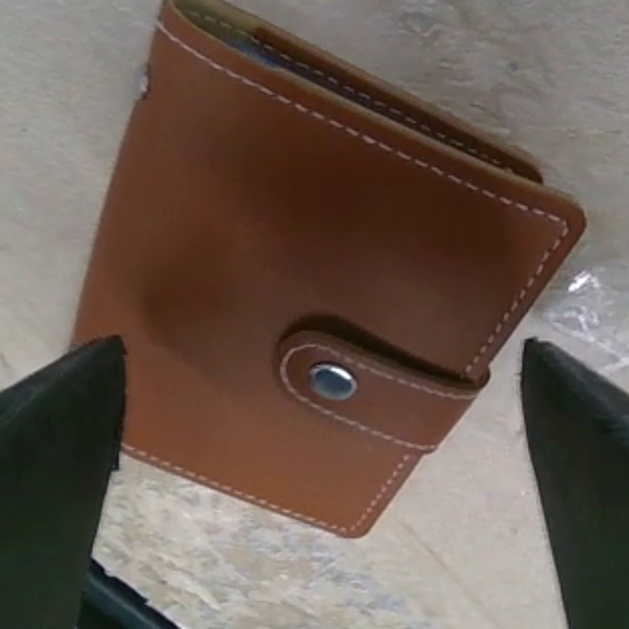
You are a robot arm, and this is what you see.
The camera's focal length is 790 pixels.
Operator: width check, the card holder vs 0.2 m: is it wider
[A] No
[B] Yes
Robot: [A]
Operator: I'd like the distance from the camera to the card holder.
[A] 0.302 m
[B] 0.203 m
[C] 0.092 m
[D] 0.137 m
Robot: [D]
